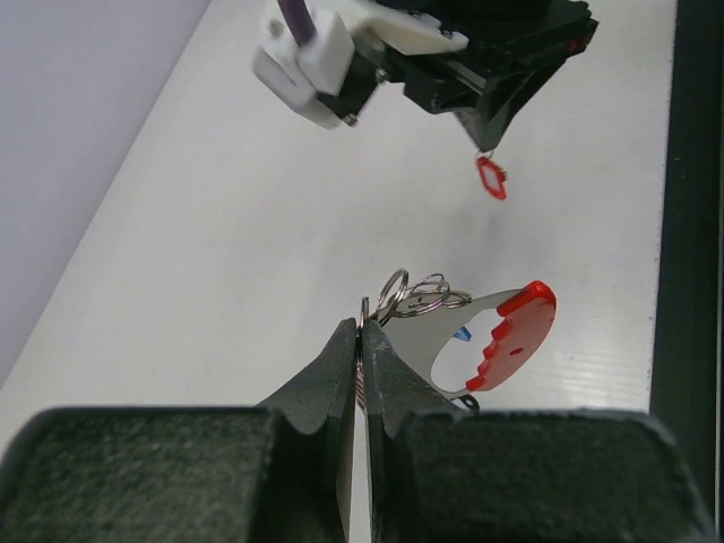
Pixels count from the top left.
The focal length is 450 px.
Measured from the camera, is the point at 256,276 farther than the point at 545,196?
yep
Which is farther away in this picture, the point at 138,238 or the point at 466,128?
point at 138,238
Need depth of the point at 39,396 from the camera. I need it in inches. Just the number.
20.4
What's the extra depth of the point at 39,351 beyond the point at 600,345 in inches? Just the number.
10.0
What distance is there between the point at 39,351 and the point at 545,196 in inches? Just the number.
24.2
